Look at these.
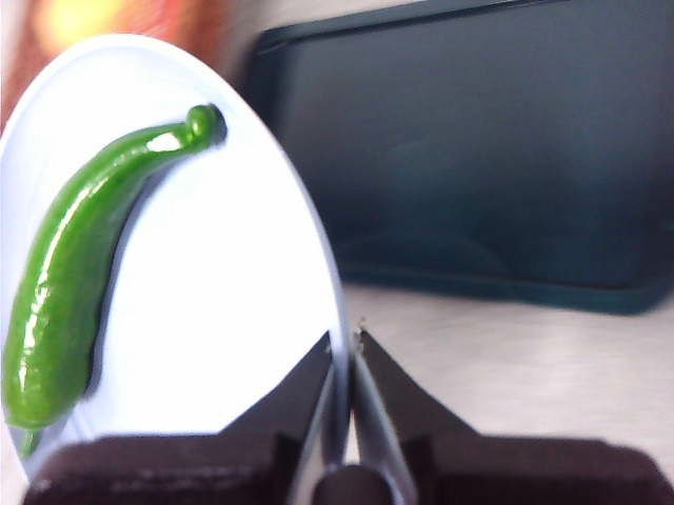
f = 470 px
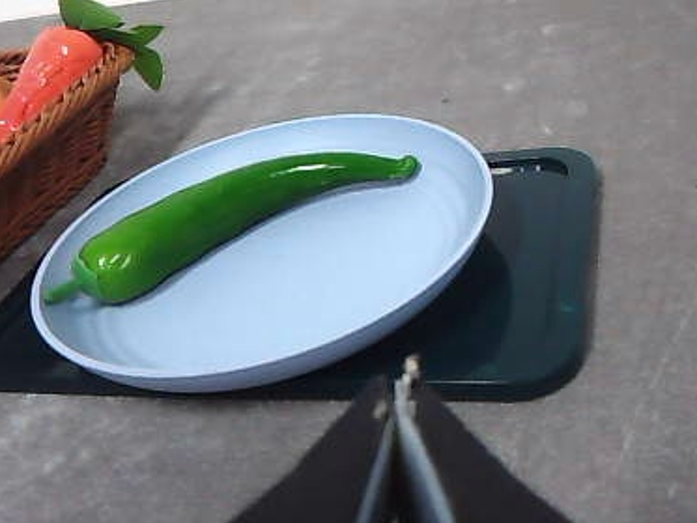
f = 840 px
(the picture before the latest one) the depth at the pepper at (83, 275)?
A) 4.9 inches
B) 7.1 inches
B
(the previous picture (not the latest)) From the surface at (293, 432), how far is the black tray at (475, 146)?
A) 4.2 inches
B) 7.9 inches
B
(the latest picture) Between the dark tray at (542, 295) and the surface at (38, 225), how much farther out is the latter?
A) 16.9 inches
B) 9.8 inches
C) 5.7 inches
C
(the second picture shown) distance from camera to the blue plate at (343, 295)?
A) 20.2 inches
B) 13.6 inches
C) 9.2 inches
B
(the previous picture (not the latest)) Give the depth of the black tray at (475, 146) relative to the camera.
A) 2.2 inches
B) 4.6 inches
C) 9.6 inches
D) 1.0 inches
C
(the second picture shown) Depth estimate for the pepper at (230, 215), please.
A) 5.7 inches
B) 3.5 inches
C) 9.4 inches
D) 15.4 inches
D
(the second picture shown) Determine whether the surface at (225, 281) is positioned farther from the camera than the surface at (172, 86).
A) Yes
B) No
B
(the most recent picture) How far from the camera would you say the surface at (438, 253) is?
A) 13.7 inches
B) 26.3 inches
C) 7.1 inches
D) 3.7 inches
A
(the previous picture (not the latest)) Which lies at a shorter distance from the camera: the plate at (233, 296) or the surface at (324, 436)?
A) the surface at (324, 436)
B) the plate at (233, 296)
A
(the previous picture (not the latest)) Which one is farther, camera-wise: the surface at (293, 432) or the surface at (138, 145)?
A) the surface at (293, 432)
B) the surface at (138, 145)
B
